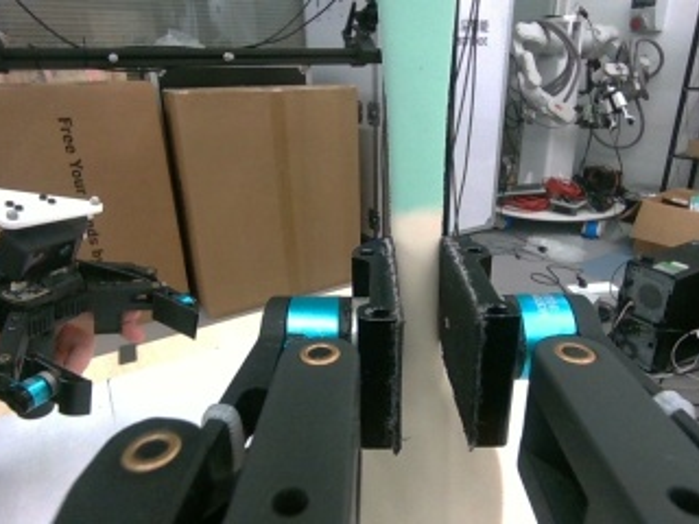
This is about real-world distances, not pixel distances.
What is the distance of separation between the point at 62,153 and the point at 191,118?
413mm

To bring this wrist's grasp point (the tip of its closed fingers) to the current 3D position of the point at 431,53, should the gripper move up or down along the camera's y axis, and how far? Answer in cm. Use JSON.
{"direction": "up", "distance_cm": 4.4}

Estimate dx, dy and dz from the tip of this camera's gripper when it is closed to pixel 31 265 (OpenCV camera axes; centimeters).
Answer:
(-21.6, -0.4, 19.7)

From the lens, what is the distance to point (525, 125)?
2920 mm

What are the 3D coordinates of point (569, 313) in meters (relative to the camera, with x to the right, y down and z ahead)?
(0.035, 0.008, 0.075)

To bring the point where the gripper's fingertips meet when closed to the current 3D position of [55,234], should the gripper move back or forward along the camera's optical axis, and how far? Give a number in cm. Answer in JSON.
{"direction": "forward", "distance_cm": 20.7}

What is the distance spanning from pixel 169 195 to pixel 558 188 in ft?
7.243

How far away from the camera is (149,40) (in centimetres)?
223.8

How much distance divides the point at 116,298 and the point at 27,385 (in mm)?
93

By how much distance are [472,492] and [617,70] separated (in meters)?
3.184

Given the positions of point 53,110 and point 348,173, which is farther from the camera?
point 348,173

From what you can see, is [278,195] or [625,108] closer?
[278,195]

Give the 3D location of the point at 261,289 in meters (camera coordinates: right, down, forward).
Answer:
(-0.364, 0.113, 1.986)

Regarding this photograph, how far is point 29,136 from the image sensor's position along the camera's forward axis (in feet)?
4.803

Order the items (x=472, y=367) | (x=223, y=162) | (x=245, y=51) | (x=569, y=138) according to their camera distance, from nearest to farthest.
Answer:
(x=472, y=367)
(x=245, y=51)
(x=223, y=162)
(x=569, y=138)

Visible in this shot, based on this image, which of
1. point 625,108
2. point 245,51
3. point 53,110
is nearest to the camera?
point 245,51

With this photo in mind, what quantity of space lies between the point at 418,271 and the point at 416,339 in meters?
0.014

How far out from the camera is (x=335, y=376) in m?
0.062

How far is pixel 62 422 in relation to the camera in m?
0.486

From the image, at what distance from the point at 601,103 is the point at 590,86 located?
0.122 metres

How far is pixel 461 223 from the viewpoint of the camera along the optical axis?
2592 millimetres

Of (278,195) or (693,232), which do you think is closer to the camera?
(278,195)

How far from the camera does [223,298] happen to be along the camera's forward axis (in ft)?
6.269

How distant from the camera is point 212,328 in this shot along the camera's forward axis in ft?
2.160

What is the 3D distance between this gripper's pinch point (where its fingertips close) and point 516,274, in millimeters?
2323

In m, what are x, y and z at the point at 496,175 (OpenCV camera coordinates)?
(0.825, -0.482, 2.620)

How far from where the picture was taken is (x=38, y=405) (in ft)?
0.872
